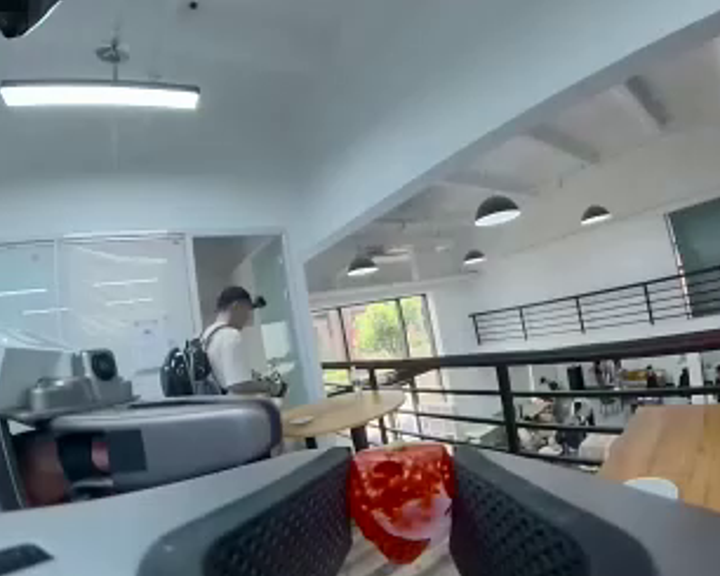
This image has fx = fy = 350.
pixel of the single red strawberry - column 403, row 494
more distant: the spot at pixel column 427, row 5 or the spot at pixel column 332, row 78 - the spot at pixel column 332, row 78
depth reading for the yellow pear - not in this picture
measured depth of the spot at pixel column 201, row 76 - 198 cm
